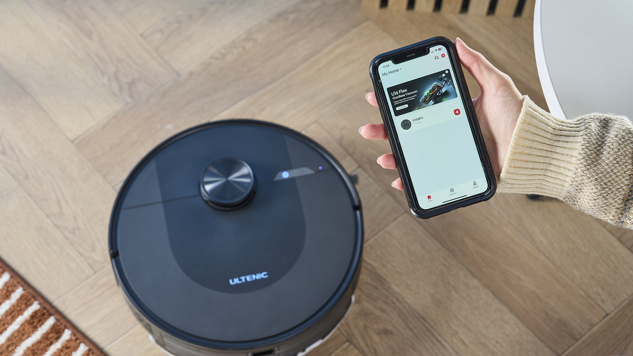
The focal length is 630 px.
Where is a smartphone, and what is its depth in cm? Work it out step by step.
Location: (432, 127)
Edge pixels: (408, 45), (456, 208)
Apparent span = √((456 − 408)² + (208 − 45)²) = 170 px
Real span ≈ 15.2 cm
Distance from the camera = focal length × real span ÷ apparent span = 630 × 15.2 ÷ 170 = 56.3 cm
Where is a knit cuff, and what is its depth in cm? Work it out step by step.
Location: (541, 154)
Edge pixels: (526, 193), (555, 117)
Apparent span = √((555 − 526)² + (193 − 117)²) = 81 px
Real span ≈ 7.3 cm
Distance from the camera = focal length × real span ÷ apparent span = 630 × 7.3 ÷ 81 = 56.8 cm
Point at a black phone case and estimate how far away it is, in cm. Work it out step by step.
Location: (397, 143)
Edge pixels: (407, 45), (454, 209)
Apparent span = √((454 − 407)² + (209 − 45)²) = 171 px
Real span ≈ 15.3 cm
Distance from the camera = focal length × real span ÷ apparent span = 630 × 15.3 ÷ 171 = 56.4 cm
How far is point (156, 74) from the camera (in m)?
0.853
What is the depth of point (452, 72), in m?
0.561
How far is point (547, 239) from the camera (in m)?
0.782
